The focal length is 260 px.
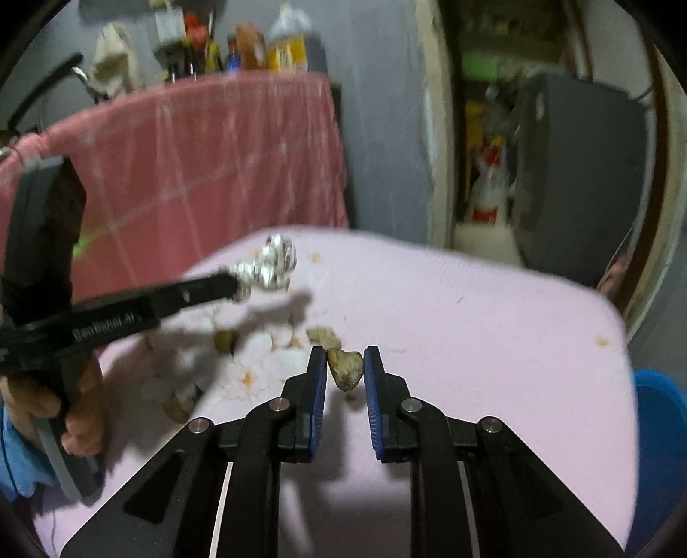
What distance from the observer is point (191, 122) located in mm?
251

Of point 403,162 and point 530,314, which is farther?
point 403,162

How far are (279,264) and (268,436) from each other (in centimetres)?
12.5

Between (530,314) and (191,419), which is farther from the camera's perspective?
(530,314)

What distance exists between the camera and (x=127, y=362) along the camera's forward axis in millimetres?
167

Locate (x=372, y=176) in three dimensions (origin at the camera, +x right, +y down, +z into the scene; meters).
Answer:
(0.080, -0.280, 0.633)

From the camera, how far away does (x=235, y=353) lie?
0.172 metres

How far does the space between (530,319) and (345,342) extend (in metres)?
0.139

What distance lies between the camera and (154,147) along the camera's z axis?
0.220 meters

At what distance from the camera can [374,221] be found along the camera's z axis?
0.712 m

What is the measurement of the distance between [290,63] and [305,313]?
595 mm

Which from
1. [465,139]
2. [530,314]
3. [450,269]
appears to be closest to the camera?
[530,314]

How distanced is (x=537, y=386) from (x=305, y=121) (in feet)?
1.721

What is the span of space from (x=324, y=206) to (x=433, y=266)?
1.218ft

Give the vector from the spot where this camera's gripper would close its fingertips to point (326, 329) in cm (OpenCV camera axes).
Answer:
(-1.2, -0.6, 5.9)

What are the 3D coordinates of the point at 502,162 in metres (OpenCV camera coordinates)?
(0.881, -0.676, 1.128)

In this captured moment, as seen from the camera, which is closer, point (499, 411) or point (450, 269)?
point (499, 411)

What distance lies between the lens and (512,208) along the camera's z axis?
1.186 metres

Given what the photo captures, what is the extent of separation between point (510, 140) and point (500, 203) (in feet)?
1.249

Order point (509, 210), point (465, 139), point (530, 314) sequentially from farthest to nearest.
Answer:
point (509, 210), point (465, 139), point (530, 314)

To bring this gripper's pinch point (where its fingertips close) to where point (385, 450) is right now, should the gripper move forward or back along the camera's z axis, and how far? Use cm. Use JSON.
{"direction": "back", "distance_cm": 6.9}

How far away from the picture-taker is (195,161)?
0.913ft

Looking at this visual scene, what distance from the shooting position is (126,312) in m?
0.080

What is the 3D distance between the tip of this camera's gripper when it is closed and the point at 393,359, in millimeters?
44

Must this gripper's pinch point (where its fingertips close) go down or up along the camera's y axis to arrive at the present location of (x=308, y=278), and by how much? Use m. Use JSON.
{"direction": "up", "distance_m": 0.044}

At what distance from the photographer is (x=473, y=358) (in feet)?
0.476

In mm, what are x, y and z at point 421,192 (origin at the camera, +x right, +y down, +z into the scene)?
(199, -233, 603)
